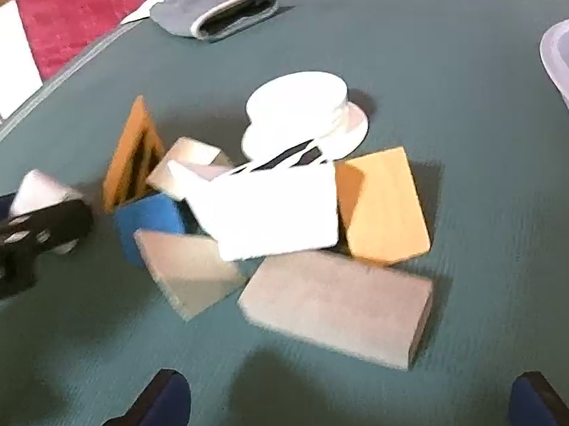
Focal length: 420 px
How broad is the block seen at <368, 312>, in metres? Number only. 0.030
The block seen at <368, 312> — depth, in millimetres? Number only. 129
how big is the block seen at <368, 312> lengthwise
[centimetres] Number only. 5.9
